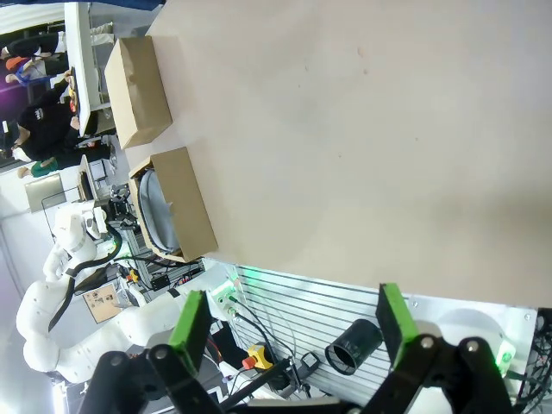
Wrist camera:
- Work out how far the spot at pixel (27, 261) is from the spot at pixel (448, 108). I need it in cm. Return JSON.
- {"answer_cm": 713.0}
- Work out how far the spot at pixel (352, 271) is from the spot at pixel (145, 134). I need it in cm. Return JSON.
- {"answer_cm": 55.8}
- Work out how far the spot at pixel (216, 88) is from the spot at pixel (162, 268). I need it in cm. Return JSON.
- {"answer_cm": 235.4}
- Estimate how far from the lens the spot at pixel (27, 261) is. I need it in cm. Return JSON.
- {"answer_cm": 488.8}
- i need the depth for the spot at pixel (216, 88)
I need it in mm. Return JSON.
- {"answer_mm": 505}
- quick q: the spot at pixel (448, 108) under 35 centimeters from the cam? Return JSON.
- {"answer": true}
